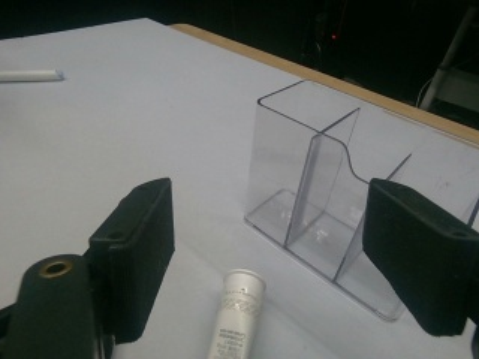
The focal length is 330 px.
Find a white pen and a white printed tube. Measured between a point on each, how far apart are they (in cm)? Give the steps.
White pen: at (36, 75), depth ≈ 41.5 cm
White printed tube: at (243, 292), depth ≈ 18.1 cm
Offset in the image plane ≈ 32.5 cm
Depth offset = 41.5 − 18.1 = 23.4 cm
Straight-line distance = √(offset in the image plane² + depth offset²) = √(32.5² + 23.4²) = 40.0 cm
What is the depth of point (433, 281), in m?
0.071
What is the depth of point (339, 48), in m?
2.198
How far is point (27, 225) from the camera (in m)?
0.235
